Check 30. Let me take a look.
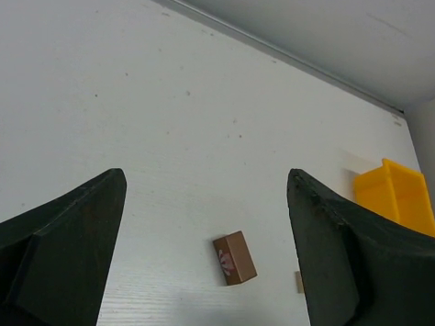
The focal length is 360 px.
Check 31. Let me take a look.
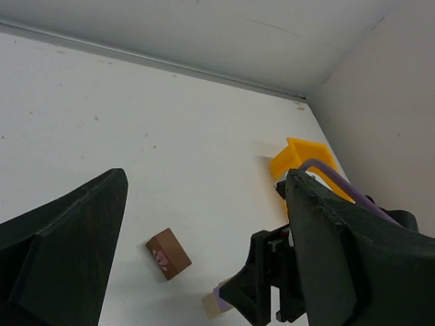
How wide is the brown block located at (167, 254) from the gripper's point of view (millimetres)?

38 mm

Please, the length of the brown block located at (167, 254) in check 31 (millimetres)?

57 mm

